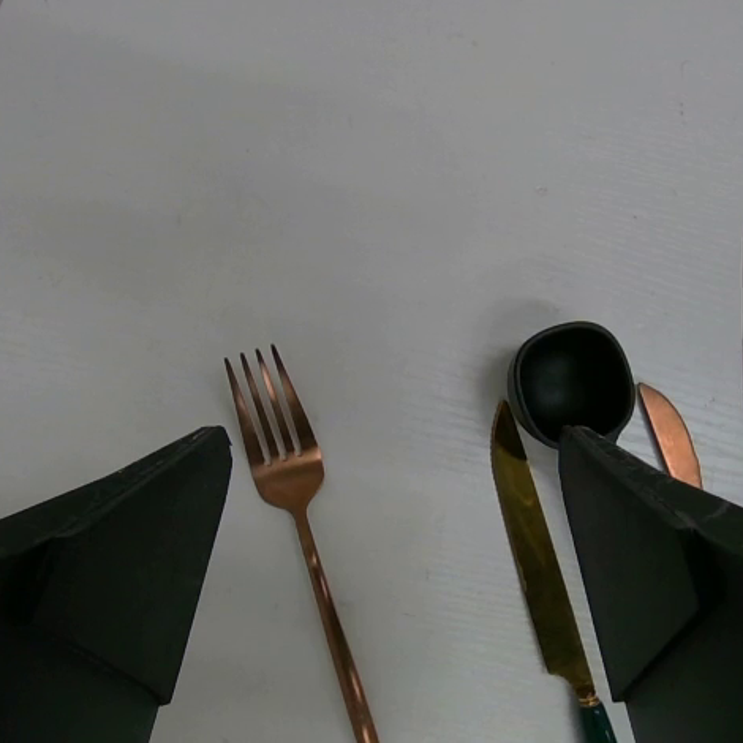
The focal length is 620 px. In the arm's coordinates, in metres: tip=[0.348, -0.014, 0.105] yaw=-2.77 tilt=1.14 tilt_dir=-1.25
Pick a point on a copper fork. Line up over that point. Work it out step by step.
Copper fork: at (293, 475)
Going straight down, the gripper lands at: (376, 473)
Gap right in the image ≈ -0.032 m
Gap up in the image ≈ 0.000 m
Image right, in the arm's axes = (cos(yaw), sin(yaw)) = (cos(-2.77), sin(-2.77)) = (-0.932, -0.363)
Image up, in the arm's axes = (-sin(yaw), cos(yaw)) = (0.363, -0.932)
Move = gap right × image right + gap up × image up = -0.032 × (-0.932, -0.363) + 0.000 × (0.363, -0.932) = (0.030, 0.012) m
New position = tip + move = (0.348, -0.014) + (0.030, 0.012) = (0.378, -0.002) m
Length of the move = √(0.030² + 0.012²) = 0.032 m
Lined up before the move (within 0.02 m)? 0.032 ≥ 0.02, so no
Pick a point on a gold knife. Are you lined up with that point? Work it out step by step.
Gold knife: at (536, 554)
Going straight down, the gripper lands at: (376, 473)
Gap right in the image ≈ 0.062 m
Gap up in the image ≈ -0.032 m
Image right, in the arm's axes = (cos(yaw), sin(yaw)) = (cos(-2.77), sin(-2.77)) = (-0.932, -0.363)
Image up, in the arm's axes = (-sin(yaw), cos(yaw)) = (0.363, -0.932)
Move = gap right × image right + gap up × image up = 0.062 × (-0.932, -0.363) + (-0.032) × (0.363, -0.932) = (-0.069, 0.007) m
New position = tip + move = (0.348, -0.014) + (-0.069, 0.007) = (0.279, -0.007) m
Length of the move = √((-0.069)² + 0.007²) = 0.069 m
Lined up (within 0.02 m)? 0.069 ≥ 0.02, so no
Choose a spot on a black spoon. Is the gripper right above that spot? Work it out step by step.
Black spoon: at (571, 380)
Going straight down, the gripper lands at: (376, 473)
Gap right in the image ≈ 0.075 m
Gap up in the image ≈ 0.034 m
Image right, in the arm's axes = (cos(yaw), sin(yaw)) = (cos(-2.77), sin(-2.77)) = (-0.932, -0.363)
Image up, in the arm's axes = (-sin(yaw), cos(yaw)) = (0.363, -0.932)
Move = gap right × image right + gap up × image up = 0.075 × (-0.932, -0.363) + 0.034 × (0.363, -0.932) = (-0.058, -0.059) m
New position = tip + move = (0.348, -0.014) + (-0.058, -0.059) = (0.290, -0.073) m
Length of the move = √((-0.058)² + (-0.059)²) = 0.083 m
Lined up (within 0.02 m)? 0.083 ≥ 0.02, so no
